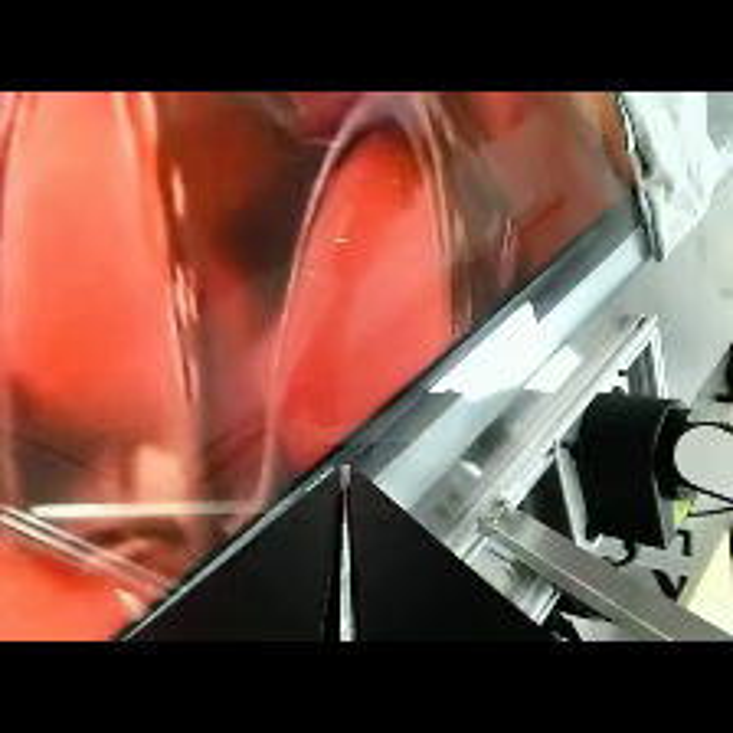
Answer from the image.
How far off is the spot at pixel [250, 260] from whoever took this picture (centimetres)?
The depth is 45.1 cm.

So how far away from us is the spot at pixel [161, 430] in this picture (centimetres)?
The camera is 42.0 cm from the spot at pixel [161, 430].

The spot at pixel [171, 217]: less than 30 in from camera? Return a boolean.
True

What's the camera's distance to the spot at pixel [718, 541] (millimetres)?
It's 1005 mm away.

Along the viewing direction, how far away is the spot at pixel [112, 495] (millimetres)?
I'd estimate 402 mm.

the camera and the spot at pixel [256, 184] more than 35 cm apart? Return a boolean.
True

